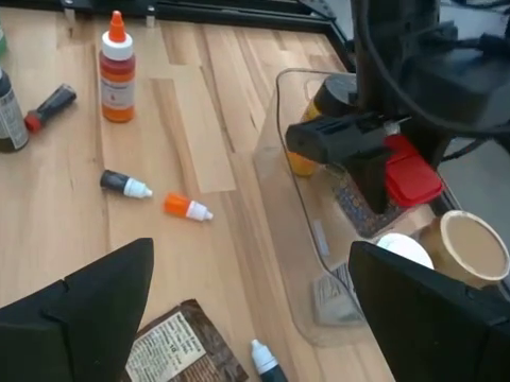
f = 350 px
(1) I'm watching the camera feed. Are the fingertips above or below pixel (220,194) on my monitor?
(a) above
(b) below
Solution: (b)
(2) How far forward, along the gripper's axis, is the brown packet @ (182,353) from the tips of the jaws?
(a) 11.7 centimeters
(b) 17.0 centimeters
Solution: (a)
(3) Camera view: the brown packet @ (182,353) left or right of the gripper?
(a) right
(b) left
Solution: (b)
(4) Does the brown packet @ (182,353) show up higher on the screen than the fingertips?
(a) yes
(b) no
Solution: (b)
